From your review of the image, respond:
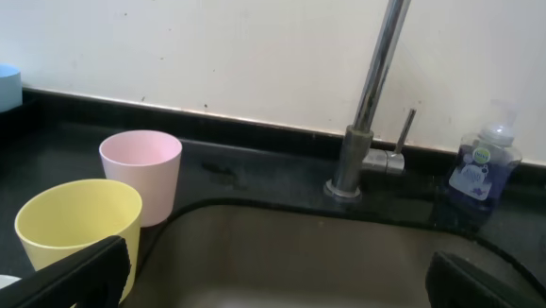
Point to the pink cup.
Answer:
[143,171]

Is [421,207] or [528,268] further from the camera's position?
[421,207]

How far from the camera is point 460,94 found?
47.3cm

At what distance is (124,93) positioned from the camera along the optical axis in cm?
48.3

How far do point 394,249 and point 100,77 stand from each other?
1.586ft

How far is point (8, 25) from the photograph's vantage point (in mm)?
445

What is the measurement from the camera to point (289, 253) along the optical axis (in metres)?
0.341

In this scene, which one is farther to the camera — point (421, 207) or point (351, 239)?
point (421, 207)

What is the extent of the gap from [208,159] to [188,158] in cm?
3.0

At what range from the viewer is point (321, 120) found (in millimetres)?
494

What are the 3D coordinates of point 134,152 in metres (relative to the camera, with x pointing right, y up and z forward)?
(-0.146, 0.002, 0.328)

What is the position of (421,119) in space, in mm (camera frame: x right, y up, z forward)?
(240, 56, 492)

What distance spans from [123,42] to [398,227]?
0.462 metres

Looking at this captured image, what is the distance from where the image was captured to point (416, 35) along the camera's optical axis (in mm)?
437

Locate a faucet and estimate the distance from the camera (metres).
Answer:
(378, 82), 0.366 metres

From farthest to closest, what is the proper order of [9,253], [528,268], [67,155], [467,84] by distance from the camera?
[467,84] > [67,155] > [528,268] > [9,253]

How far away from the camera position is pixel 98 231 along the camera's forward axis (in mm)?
259

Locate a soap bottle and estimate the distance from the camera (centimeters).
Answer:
(485, 162), 42.6 centimeters

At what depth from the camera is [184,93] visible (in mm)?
480

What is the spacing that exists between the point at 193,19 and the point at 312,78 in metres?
0.190
